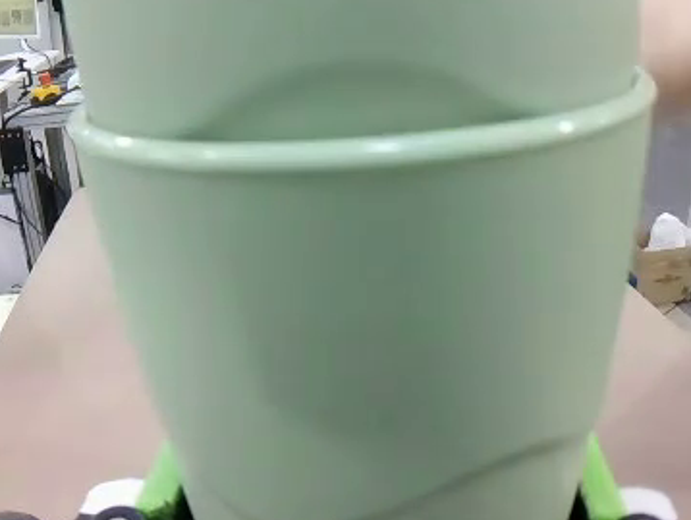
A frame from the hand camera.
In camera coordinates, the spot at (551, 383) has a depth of 0.074 metres.
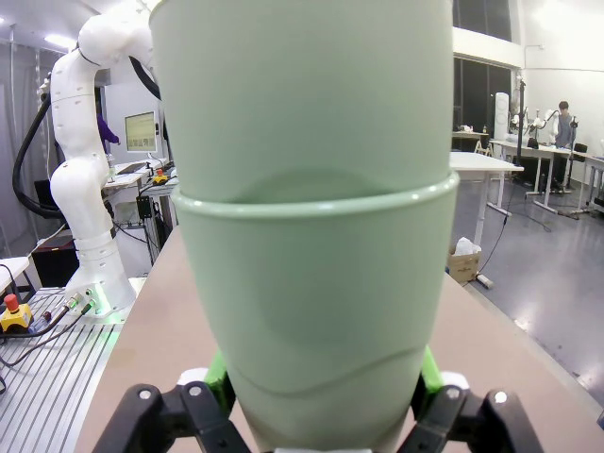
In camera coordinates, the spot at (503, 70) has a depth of 5.070 metres.
